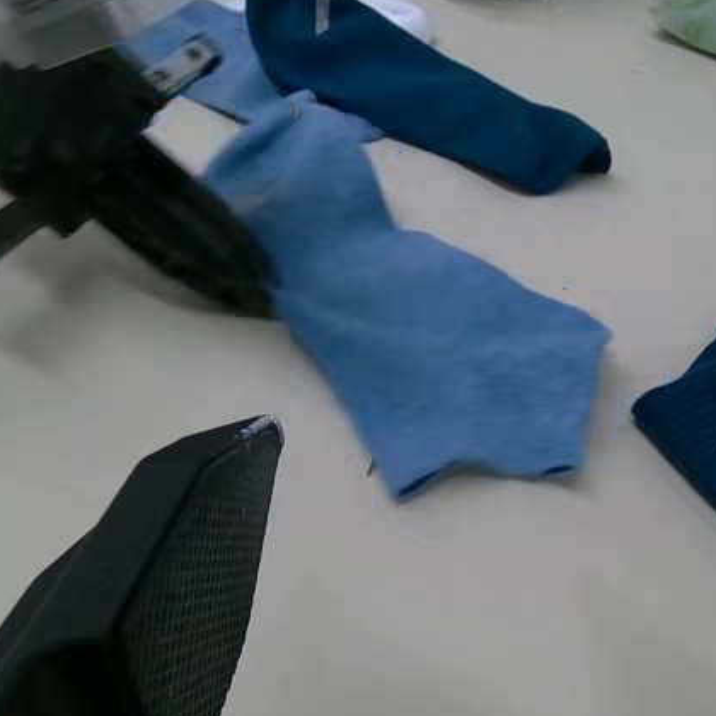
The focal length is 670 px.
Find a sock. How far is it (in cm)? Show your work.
Pixel: (369, 69)
Endpoints: (247, 13), (610, 167)
Span in the image = sqrt((610 - 247)^2 + (167 - 13)^2) = 394 px
Actual span ≈ 20.6 cm
Distance = focal length * actual span / span in the image = 670 * 20.6 / 394 = 35.0 cm
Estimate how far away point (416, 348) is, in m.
0.23
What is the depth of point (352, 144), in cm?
28.1
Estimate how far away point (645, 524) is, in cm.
20.7
